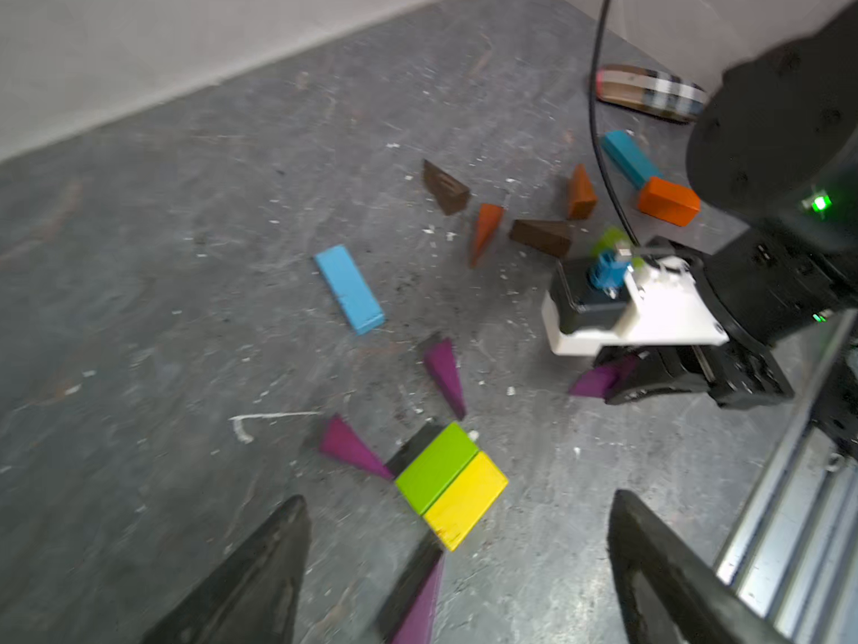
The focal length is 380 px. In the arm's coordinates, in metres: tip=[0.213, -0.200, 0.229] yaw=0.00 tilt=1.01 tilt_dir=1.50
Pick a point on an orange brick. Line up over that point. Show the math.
Orange brick: at (669, 201)
Going straight down, the gripper lands at: (428, 536)
Error right in the picture ≈ 0.265 m
Error up in the picture ≈ 0.313 m
Picture right, in the arm's axes = (cos(yaw), sin(yaw)) = (cos(0.00), sin(0.00)) = (1.000, 0.000)
Picture up, in the arm's axes = (-sin(yaw), cos(yaw)) = (0.000, 1.000)
Move = error right × picture right + error up × picture up = 0.265 × (1.000, 0.000) + 0.313 × (0.000, 1.000) = (0.265, 0.313) m
Goal = tip + move = (0.213, -0.200) + (0.265, 0.313) = (0.478, 0.113) m
Length of the move = √(0.265² + 0.313²) = 0.410 m
Lined up already (within 0.02 m)? 0.410 ≥ 0.02, so no
